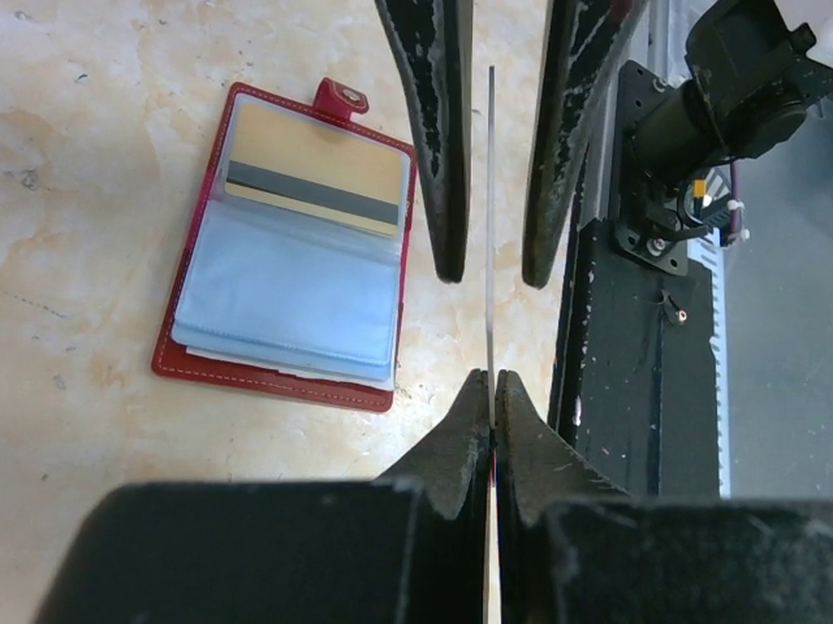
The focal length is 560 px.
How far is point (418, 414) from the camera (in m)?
0.282
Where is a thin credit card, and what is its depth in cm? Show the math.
Pixel: (307, 168)
Endpoints: (231, 146), (404, 191)
Size in pixels = √((404 - 231)² + (191 - 146)²) = 179 px
Physical size ≈ 8.8 cm
Distance = focal length · physical size / size in pixels = 560 · 8.8 / 179 = 27.5 cm
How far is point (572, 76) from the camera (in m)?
0.087
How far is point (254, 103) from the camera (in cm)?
28.5
